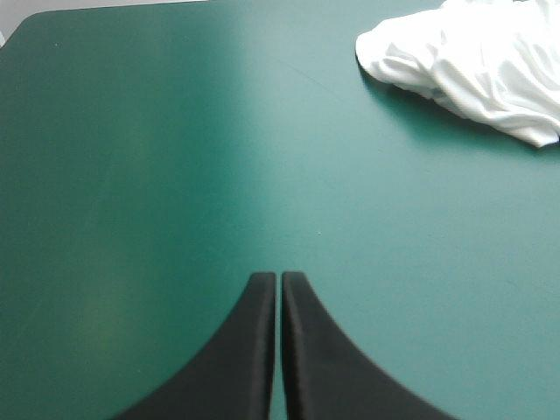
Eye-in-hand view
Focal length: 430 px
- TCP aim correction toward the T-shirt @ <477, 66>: Right by 0.194m; up by 0.034m
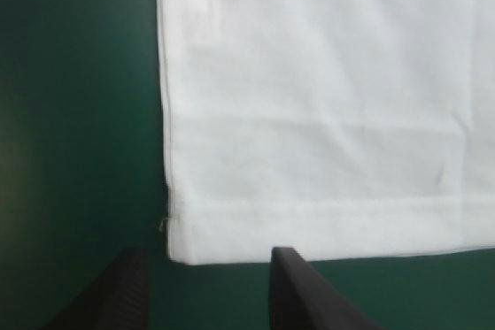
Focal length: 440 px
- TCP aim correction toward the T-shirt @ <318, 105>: Right by 0.044m; up by 0.030m
